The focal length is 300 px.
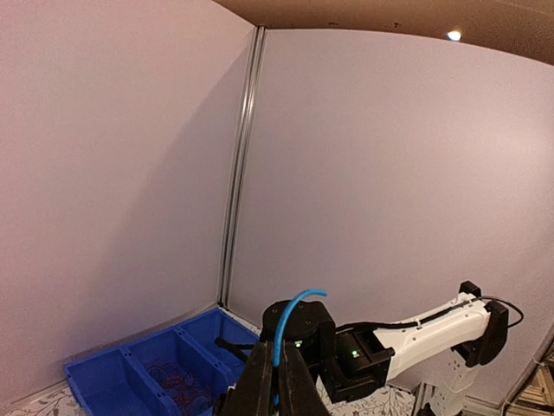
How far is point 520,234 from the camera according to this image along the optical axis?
1.750 ft

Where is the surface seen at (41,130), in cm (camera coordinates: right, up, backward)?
(-41.3, 13.0, -39.9)

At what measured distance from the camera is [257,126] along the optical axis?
34.69 inches

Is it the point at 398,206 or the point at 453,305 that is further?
the point at 398,206

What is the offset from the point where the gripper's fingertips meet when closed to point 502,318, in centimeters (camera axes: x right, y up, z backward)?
(32.6, -11.2, -21.9)

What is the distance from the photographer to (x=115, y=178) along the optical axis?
570 millimetres

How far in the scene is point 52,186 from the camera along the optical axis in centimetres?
44.6

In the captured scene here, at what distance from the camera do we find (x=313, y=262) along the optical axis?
0.836 m

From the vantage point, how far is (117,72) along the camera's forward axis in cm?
49.7

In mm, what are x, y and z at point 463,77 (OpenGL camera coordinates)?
(455, 304, -565)

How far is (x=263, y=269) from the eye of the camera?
0.931 metres

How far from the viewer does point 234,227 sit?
37.92 inches

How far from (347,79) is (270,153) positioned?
1.026 feet

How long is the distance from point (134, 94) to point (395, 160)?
2.049ft

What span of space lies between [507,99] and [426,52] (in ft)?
0.763

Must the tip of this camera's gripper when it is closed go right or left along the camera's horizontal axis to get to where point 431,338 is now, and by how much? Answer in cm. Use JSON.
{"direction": "right", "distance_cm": 19.8}

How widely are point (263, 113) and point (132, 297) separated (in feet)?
2.106

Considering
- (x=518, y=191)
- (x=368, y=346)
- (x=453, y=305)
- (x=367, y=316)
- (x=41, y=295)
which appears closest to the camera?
(x=368, y=346)

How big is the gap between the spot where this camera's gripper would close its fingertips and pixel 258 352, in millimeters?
14

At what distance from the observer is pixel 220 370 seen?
564mm

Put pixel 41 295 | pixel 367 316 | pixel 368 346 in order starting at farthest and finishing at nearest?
pixel 367 316
pixel 41 295
pixel 368 346

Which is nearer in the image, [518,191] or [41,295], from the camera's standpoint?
[41,295]

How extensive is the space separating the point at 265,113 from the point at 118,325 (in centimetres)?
73.1

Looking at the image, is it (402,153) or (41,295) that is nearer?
(41,295)

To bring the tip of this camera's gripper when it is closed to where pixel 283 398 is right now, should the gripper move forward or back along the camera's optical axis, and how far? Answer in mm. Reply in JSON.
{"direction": "back", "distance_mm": 32}

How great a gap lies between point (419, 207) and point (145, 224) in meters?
0.672

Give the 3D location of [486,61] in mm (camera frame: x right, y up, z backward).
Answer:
(512, 342, -526)
